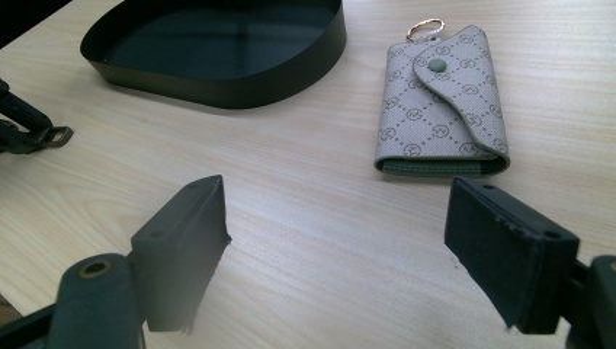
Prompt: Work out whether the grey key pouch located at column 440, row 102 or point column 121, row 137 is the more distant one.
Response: Farther: point column 121, row 137

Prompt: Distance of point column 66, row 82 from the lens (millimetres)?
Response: Around 350 millimetres.

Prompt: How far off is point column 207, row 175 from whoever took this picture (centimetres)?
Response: Close to 21.7 centimetres.

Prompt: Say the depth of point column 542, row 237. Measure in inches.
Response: Its depth is about 2.4 inches.

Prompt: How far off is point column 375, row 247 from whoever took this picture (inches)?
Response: Approximately 6.3 inches.

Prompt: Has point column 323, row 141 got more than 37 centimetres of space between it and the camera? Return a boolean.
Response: false

